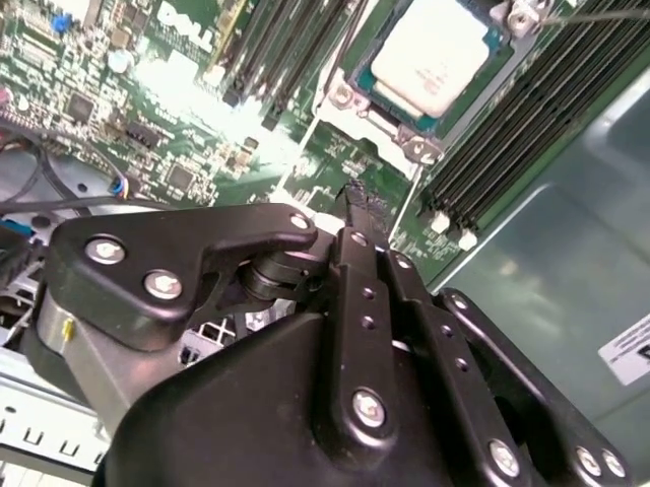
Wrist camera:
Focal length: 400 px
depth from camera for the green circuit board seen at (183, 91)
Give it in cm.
19.8 centimeters.
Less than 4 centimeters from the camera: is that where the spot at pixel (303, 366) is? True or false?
False.
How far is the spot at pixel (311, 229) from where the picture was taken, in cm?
11.3 centimeters.
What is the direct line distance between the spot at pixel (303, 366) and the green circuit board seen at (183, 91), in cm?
17.1 centimeters.
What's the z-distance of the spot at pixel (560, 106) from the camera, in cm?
19.8 centimeters.
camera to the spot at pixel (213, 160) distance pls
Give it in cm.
21.7 centimeters.
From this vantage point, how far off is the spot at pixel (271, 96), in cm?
19.0 centimeters.
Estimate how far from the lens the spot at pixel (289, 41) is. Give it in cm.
18.3 centimeters.
